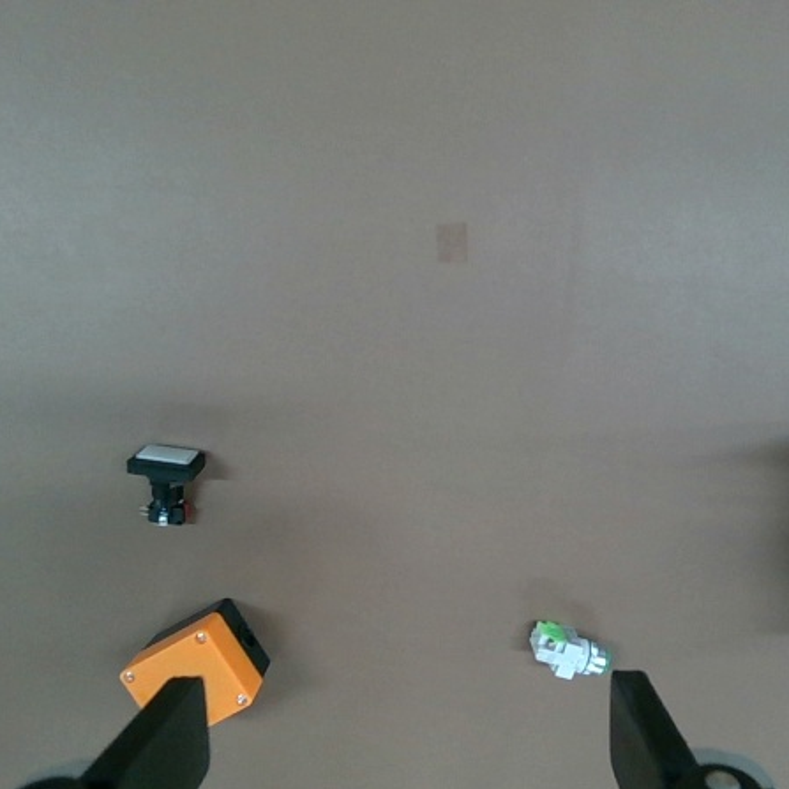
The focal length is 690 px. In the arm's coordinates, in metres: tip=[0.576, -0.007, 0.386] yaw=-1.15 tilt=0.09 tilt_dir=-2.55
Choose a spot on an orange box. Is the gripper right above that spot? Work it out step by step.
Orange box: pixel (198, 661)
Where the gripper would land: (435, 422)
Offset right in the image ≈ -0.183 m
Offset up in the image ≈ -0.168 m
Image right, in the arm's axes = (cos(yaw), sin(yaw)) = (cos(-1.15), sin(-1.15)) = (0.408, -0.913)
Image up, in the arm's axes = (-sin(yaw), cos(yaw)) = (0.913, 0.408)
Move = offset right · image right + offset up · image up = -0.183 · (0.408, -0.913) + (-0.168) · (0.913, 0.408) = (-0.228, 0.099) m
Target = tip + move = (0.576, -0.007) + (-0.228, 0.099) = (0.348, 0.092) m
Distance to move = √((-0.228)² + 0.099²) = 0.249 m
Lined up (within 0.02 m)? 0.249 ≥ 0.02, so no
